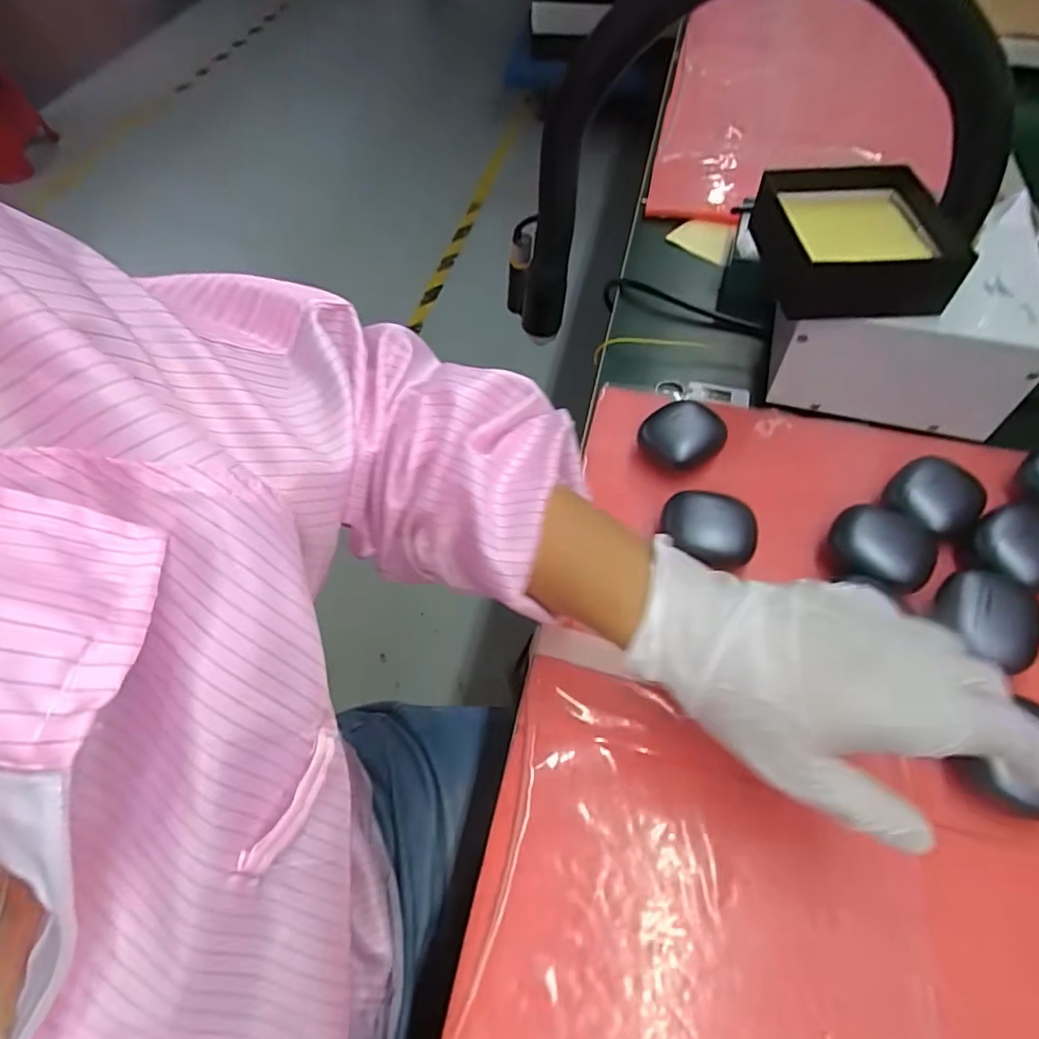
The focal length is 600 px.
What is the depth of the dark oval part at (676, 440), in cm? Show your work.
Edge pixels: (637, 436), (727, 436)
True span ≈ 6.2 cm
Span in the image = 727 - 637 = 90 px
Depth = focal length * true span / span in the image = 600 * 6.2 / 90 = 41.3 cm
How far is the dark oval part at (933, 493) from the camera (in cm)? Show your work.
Edge pixels: (896, 472), (978, 519)
True span ≈ 6.0 cm
Span in the image = sqrt((978 - 896)^2 + (519 - 472)^2) = 95 px
Depth = focal length * true span / span in the image = 600 * 6.0 / 95 = 37.9 cm
